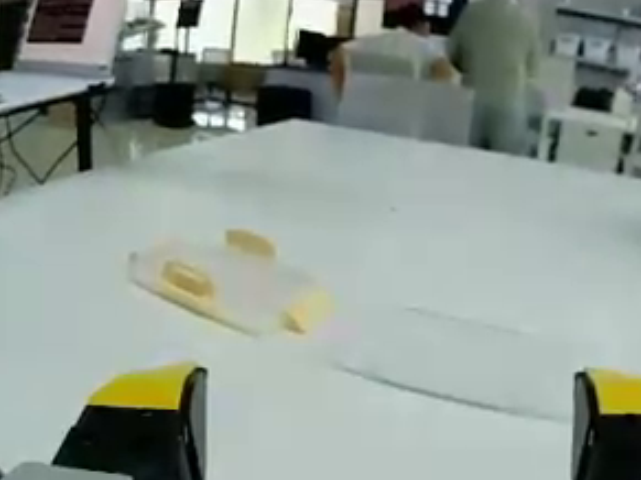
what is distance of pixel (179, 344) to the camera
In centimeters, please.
34.8 centimeters
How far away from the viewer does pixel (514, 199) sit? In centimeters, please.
76.5 centimeters
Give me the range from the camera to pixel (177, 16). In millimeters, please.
4845 millimeters
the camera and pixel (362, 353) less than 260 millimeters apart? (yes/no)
no
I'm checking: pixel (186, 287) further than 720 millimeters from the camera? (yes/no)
no
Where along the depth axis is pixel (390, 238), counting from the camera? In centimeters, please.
57.2 centimeters
